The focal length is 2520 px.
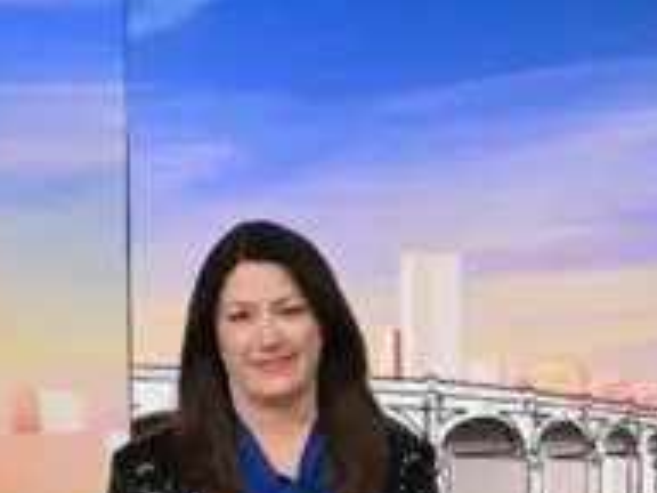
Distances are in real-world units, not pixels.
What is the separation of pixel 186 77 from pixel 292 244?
2276 mm

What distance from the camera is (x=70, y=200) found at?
12.6 feet

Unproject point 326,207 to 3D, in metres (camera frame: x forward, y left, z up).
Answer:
(5.34, 0.00, 0.08)

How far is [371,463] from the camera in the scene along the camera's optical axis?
3.13m

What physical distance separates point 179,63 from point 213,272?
225cm

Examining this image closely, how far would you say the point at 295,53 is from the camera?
5.33 metres

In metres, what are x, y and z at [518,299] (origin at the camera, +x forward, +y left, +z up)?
(5.35, -0.40, -0.11)

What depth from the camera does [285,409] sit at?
3173 millimetres

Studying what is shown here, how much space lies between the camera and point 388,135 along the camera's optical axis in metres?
5.32

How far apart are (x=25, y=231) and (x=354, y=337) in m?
0.82

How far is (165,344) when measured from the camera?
5381 millimetres

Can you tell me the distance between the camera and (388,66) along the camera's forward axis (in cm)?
532

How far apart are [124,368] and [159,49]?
5.19 ft

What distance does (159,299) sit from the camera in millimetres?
5380

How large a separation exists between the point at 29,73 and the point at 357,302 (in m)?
1.68

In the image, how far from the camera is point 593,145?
5296 millimetres

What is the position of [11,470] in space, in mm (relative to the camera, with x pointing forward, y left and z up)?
(3916, 494, -350)

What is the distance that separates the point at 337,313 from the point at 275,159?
2.20 meters
